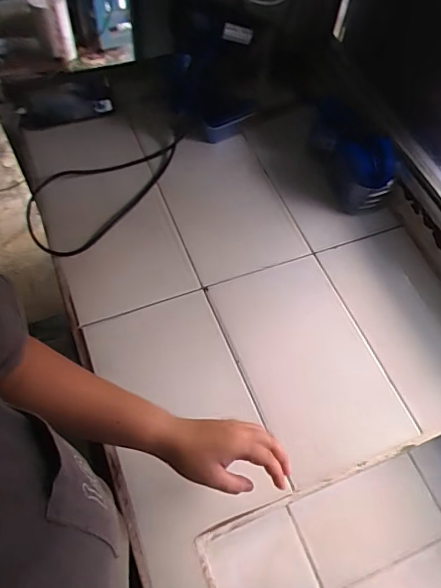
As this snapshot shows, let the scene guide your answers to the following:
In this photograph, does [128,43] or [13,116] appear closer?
[13,116]

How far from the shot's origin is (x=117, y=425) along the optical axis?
0.481m

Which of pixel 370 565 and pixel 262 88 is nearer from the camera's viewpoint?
pixel 370 565

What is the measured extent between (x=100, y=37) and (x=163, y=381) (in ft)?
7.413

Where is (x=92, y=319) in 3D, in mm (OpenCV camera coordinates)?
(-191, 39, 693)

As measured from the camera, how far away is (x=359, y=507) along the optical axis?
64.5 cm

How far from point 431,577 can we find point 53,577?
0.542 metres

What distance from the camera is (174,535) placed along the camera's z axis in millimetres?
563

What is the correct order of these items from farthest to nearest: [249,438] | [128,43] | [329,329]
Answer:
[128,43] > [329,329] > [249,438]

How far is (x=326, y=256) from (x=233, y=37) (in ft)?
1.350

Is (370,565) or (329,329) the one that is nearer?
(370,565)

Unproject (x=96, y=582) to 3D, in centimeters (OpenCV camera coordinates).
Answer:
(-7.9, 18.5, 29.7)

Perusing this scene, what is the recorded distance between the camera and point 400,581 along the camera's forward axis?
59.7 cm

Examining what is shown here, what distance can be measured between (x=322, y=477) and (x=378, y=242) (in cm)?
41.7

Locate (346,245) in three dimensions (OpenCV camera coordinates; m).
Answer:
(0.218, -0.084, 0.799)

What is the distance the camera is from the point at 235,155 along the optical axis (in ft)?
2.849

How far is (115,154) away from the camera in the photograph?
0.856m

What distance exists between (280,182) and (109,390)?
1.791 ft

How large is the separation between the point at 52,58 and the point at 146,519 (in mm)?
2283

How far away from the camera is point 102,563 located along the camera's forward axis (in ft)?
1.009

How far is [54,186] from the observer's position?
787mm

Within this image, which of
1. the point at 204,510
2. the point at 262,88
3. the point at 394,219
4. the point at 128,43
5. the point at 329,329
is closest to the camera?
the point at 204,510

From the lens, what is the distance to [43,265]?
1.673m
